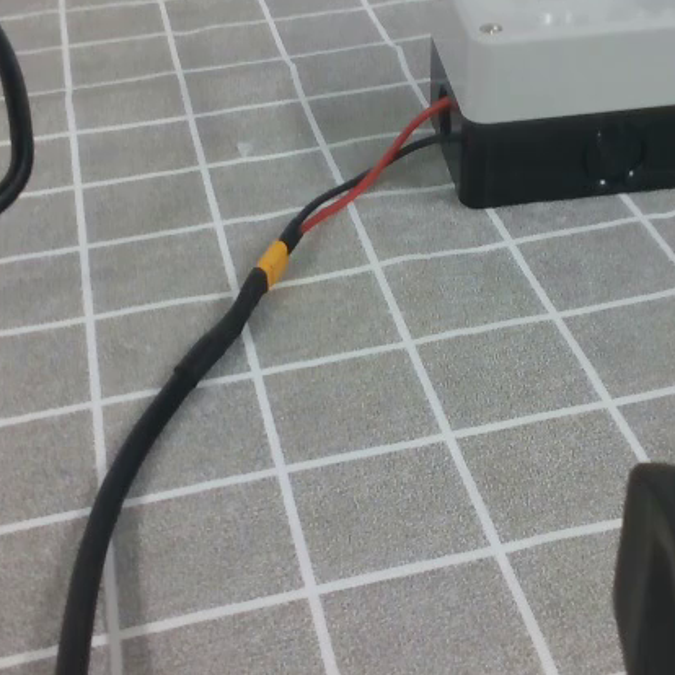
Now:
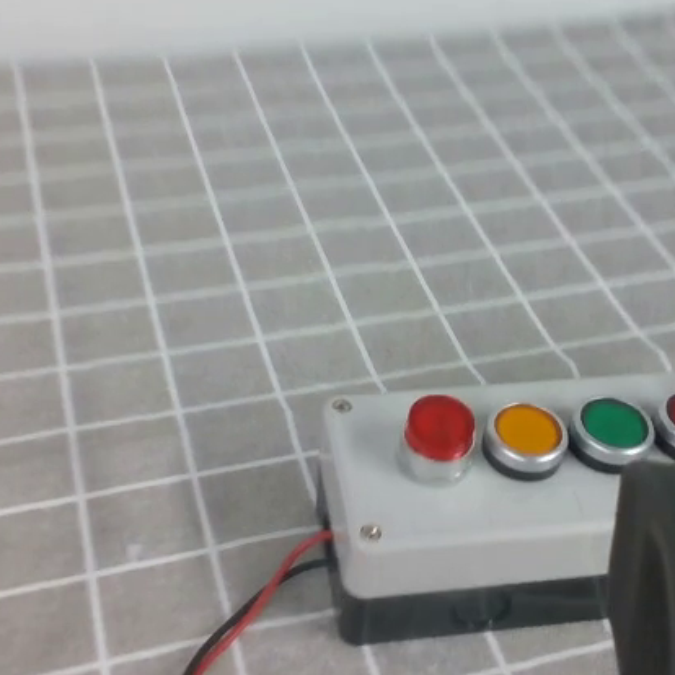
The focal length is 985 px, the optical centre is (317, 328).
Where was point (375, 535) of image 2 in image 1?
[496, 30]
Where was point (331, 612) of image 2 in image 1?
[450, 186]
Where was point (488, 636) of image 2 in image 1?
[622, 197]
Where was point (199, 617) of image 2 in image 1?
[313, 190]
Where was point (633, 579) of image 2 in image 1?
on the gripper
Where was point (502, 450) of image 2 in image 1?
out of view
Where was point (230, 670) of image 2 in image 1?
[346, 224]
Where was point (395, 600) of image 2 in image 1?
[518, 127]
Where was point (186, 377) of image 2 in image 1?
[293, 35]
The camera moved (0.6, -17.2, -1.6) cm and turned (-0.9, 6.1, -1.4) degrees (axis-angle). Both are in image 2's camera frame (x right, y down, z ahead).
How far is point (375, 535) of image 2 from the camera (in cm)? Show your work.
Match in image 1: (496, 30)
Lens distortion: small
Corrected for the turn = (496, 30) rotated by (0.9, -6.1, 1.4) degrees = (397, 20)
Parallax in y = 20 - 535 = -515 px
Pixels from centre = 20 - 328 = -308 px
Depth = (focal length · move down - pixels from centre · move ahead) / parallax = (985 · (-17.2) - (-308) · (-1.6)) / (-515) = (-16942 - 492.8) / (-515) = -17434.8 / (-515) = 33.9 cm
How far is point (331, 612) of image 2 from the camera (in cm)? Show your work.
Match in image 1: (450, 186)
Lens distortion: small
Corrected for the turn = (450, 186) rotated by (0.9, -6.1, 1.4) degrees = (348, 173)
Parallax in y = 173 - 612 = -439 px
Pixels from centre = 173 - 328 = -155 px
Depth = (focal length · move down - pixels from centre · move ahead) / parallax = (985 · (-17.2) - (-155) · (-1.6)) / (-439) = (-16942 - 248) / (-439) = -17190 / (-439) = 39.2 cm
